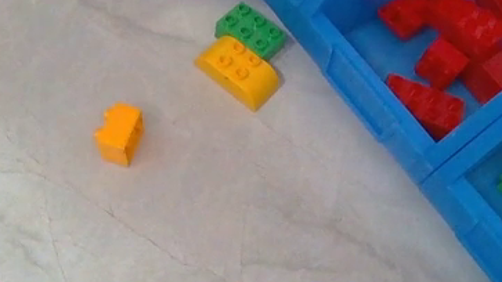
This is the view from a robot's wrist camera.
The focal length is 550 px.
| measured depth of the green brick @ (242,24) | 43 centimetres |
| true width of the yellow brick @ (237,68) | 3 centimetres |
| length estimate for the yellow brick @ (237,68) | 6 centimetres |
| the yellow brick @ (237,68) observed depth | 41 centimetres |
